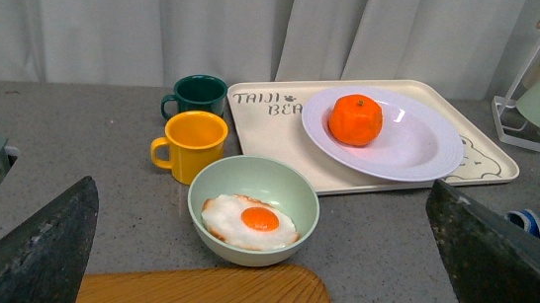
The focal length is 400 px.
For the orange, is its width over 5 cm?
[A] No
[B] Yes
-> B
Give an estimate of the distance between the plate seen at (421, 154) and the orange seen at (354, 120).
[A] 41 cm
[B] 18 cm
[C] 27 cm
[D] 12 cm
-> D
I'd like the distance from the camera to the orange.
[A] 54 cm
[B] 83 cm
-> A
